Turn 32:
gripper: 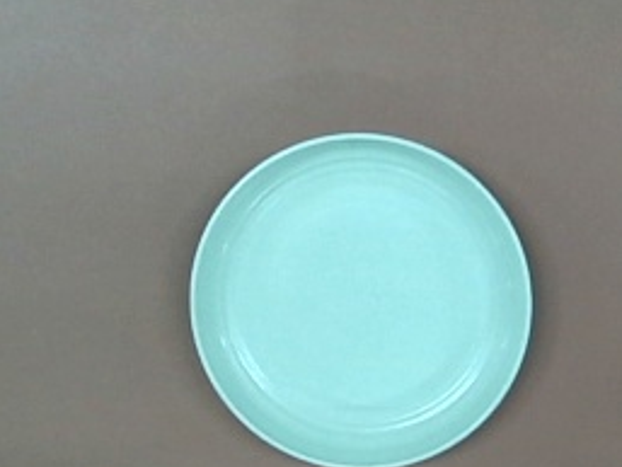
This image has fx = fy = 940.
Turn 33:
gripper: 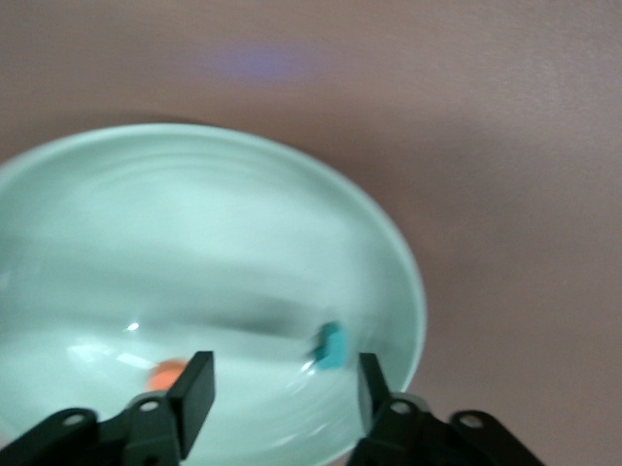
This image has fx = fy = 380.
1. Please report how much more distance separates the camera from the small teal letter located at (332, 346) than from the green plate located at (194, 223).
3.4 centimeters
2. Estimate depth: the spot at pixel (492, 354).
21.6 centimeters
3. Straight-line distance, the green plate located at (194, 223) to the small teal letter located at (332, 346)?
9.2 centimeters
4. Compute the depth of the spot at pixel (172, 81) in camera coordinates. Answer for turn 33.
13.7 centimeters
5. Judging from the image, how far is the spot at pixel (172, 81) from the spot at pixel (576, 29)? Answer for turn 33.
15.5 centimeters
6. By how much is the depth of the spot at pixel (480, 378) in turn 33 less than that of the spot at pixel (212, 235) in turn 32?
32.9 centimeters
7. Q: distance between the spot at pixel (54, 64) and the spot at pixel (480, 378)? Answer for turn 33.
25.9 centimeters
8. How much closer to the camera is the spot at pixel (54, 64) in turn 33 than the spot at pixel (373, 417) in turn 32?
43.4 centimeters
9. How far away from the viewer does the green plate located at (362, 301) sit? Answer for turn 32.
56.4 centimeters
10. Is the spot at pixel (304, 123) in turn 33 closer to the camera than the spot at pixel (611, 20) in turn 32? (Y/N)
Y
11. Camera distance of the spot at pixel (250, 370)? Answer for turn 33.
19.6 centimeters
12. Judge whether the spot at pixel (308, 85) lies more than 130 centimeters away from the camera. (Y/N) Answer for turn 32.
N
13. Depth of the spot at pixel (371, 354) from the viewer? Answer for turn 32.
56.6 centimeters
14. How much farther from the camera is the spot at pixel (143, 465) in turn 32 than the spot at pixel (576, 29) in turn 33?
45.5 centimeters
